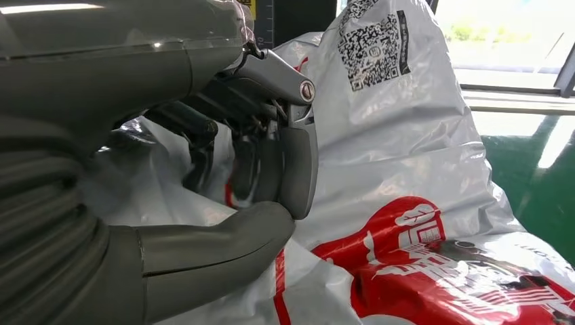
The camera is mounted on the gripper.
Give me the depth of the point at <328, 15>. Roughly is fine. The depth is 250 mm.
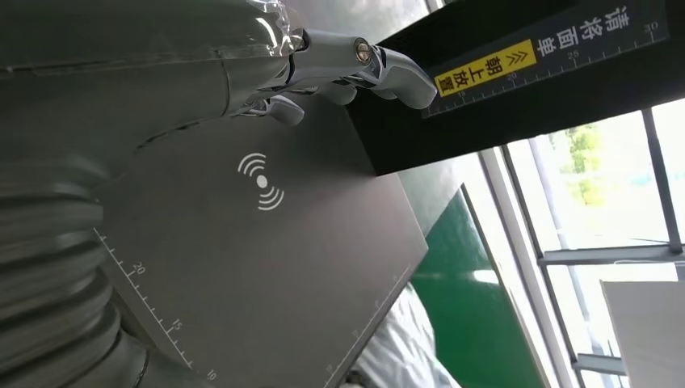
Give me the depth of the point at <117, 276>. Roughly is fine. The depth is 227 mm.
